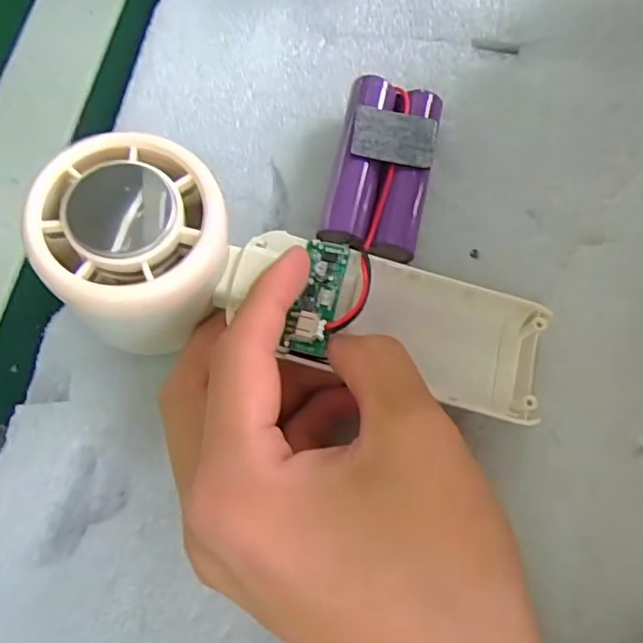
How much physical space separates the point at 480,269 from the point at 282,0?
0.15 meters

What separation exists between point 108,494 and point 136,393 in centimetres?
3.5

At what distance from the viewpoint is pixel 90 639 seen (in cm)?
18.0

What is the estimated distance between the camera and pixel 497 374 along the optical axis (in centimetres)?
19.8

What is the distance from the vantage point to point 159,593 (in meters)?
0.18

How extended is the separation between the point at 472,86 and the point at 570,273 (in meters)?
0.09

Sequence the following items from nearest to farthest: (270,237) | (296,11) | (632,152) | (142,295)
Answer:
(142,295), (270,237), (632,152), (296,11)

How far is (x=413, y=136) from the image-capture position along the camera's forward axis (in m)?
0.21

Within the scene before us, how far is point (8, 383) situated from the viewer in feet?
0.70

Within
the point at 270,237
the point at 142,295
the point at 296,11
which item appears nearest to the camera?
the point at 142,295

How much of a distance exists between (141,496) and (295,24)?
20.2cm

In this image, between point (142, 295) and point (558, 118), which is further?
point (558, 118)

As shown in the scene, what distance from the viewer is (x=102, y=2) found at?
265mm

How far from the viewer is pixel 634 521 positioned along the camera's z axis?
18.7 cm

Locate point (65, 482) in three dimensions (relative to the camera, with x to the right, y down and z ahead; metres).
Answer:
(-0.088, 0.056, 0.196)

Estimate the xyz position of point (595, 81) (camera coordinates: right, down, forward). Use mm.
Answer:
(114, -100, 237)

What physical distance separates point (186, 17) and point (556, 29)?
0.523ft

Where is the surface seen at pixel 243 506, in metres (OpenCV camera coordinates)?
(-0.017, 0.041, 0.127)

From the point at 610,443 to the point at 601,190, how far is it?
0.320 ft

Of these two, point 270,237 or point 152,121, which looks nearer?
point 270,237

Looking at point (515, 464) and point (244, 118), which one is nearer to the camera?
point (515, 464)

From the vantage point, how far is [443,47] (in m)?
0.24

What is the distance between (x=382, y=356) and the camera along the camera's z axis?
0.16 m
